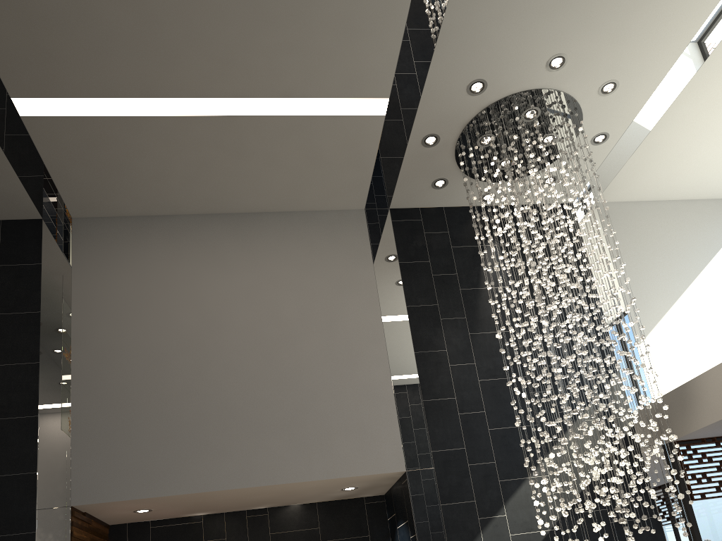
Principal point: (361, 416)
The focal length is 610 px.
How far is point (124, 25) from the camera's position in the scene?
4.56 metres

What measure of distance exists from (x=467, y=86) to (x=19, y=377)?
5065 mm

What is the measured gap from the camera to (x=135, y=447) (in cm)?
588

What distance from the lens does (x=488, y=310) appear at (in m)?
6.89

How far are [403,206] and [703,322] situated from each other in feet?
12.6

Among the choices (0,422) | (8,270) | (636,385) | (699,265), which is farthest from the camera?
(699,265)

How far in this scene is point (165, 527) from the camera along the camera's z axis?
273 inches

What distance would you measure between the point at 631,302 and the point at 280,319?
135 inches

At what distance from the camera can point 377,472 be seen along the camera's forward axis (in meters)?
6.14

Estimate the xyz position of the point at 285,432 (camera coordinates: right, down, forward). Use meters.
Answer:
(-0.76, 0.17, 6.13)

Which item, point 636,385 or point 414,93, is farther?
point 636,385

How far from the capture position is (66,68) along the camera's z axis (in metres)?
4.84

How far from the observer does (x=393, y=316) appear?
22.0ft

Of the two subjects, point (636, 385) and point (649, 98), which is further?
point (636, 385)

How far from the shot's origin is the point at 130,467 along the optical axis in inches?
229

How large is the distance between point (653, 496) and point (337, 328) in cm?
352

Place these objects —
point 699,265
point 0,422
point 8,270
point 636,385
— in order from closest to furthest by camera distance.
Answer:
1. point 0,422
2. point 8,270
3. point 636,385
4. point 699,265

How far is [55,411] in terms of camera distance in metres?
5.89

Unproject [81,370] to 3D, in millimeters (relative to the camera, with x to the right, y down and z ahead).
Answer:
(-2779, -453, 6044)

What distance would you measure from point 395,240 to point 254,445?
9.51ft

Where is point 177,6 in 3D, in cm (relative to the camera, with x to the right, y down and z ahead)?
(-135, -302, 448)

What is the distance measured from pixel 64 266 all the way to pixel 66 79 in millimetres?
1982

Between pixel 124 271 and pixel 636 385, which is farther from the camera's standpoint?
pixel 636 385
